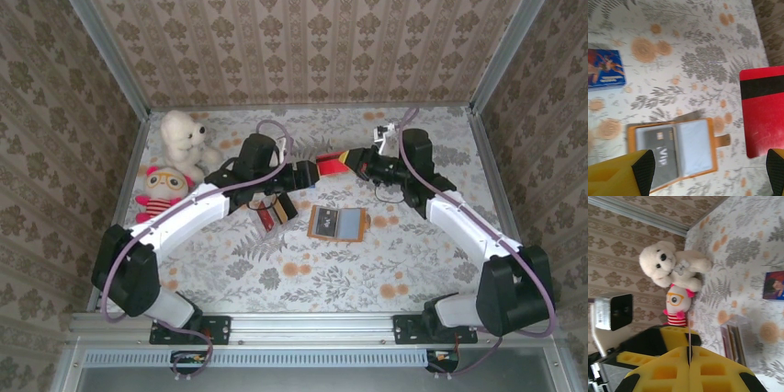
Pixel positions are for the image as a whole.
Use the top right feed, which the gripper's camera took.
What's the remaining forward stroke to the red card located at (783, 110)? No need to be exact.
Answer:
Approx. 19 mm.
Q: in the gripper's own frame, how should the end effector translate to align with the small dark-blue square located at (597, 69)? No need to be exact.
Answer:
143 mm to the left and 17 mm up to line up with the small dark-blue square located at (597, 69).
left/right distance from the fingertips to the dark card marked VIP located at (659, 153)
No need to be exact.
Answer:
About 79 mm to the left, I think.
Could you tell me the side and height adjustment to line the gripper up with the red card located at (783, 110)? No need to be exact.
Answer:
That's 47 mm to the right and 20 mm up.
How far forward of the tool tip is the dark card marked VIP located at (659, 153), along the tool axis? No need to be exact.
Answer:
120 mm from the fingertips.
